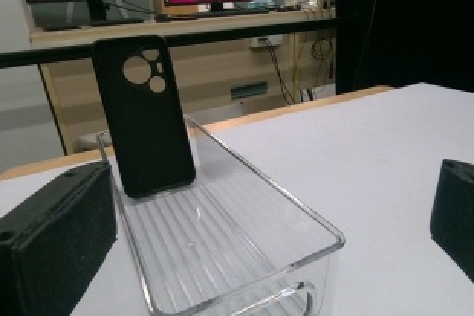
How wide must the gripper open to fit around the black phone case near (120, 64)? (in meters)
0.076m

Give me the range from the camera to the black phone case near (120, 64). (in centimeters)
34.2cm

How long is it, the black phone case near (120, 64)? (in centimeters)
16.4cm

